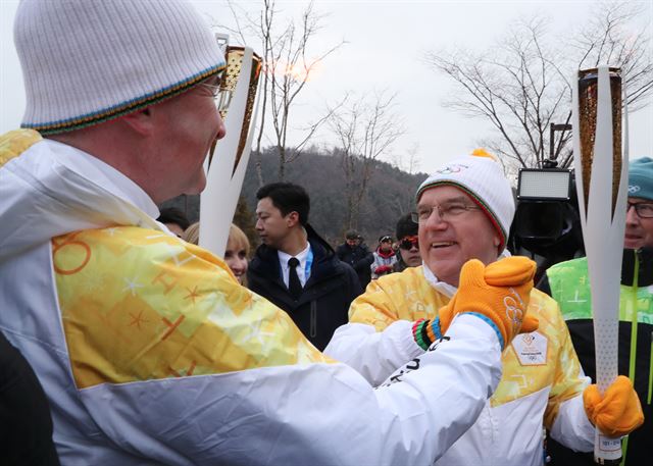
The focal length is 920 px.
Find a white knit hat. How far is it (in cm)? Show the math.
Position in the image: (479, 187)
Opposite edges: (448, 162), (513, 215)
Apparent span = sqrt((513 - 448)^2 + (215 - 162)^2) = 84 px
True span: about 16.8 cm
Depth = focal length * true span / apparent span = 920 * 16.8 / 84 = 184.0 cm
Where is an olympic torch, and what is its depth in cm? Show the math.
Position in the image: (601, 216)
Opposite edges: (598, 69), (610, 461)
Apparent span = sqrt((610 - 598)^2 + (461 - 69)^2) = 392 px
True span: about 75.1 cm
Depth = focal length * true span / apparent span = 920 * 75.1 / 392 = 176.3 cm
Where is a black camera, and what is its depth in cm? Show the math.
Position in the image: (546, 217)
Opposite edges: (536, 281), (546, 168)
Apparent span = sqrt((546 - 536)^2 + (281 - 168)^2) = 113 px
True span: about 30.7 cm
Depth = focal length * true span / apparent span = 920 * 30.7 / 113 = 249.9 cm
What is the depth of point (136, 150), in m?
1.209
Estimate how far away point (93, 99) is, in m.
1.177
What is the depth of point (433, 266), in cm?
179.7
